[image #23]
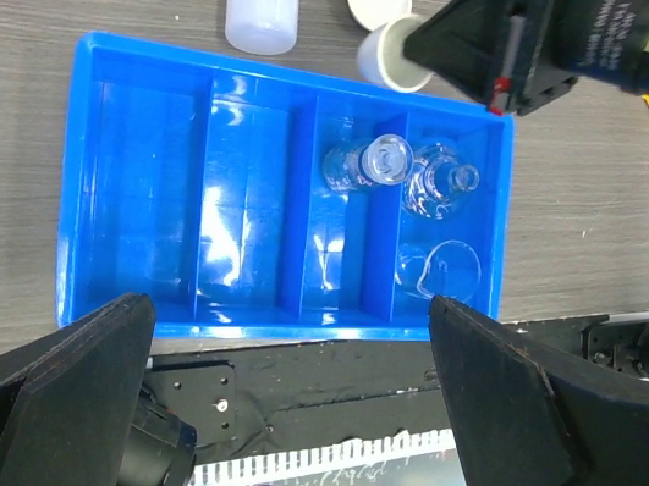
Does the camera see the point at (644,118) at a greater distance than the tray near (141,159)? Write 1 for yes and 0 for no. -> 1
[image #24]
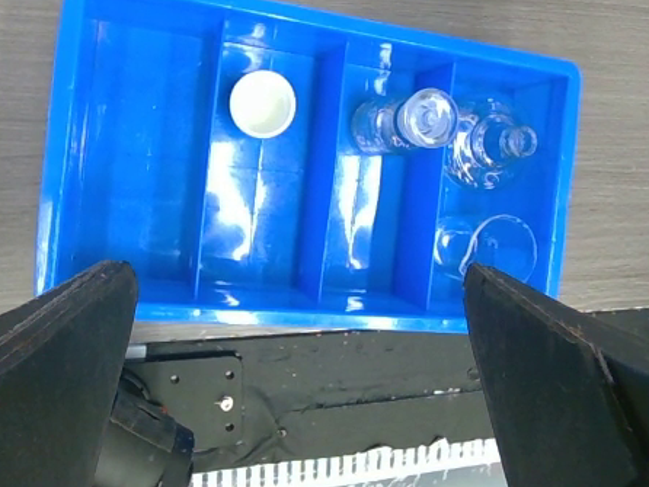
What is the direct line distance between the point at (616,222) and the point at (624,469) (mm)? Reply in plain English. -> The distance is about 513 mm.
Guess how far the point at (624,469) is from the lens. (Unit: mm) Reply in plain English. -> The point at (624,469) sits about 80 mm away.
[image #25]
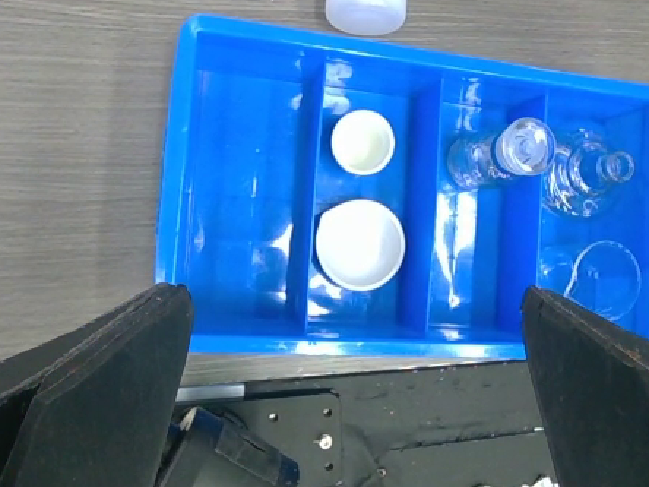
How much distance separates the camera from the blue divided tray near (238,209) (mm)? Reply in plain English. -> I'd say 425 mm.
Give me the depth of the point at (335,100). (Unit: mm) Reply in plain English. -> 433 mm, roughly.
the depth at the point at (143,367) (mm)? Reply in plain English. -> Approximately 120 mm.
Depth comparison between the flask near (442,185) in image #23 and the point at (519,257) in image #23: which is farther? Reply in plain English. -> I think the point at (519,257) in image #23.
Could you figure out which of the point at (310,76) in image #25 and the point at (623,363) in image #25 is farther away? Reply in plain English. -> The point at (310,76) in image #25 is the more distant one.
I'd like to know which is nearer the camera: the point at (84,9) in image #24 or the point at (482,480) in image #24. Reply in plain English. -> The point at (84,9) in image #24 is nearer the lens.
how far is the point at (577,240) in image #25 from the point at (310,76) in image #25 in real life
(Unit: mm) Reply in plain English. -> Somewhere around 257 mm.
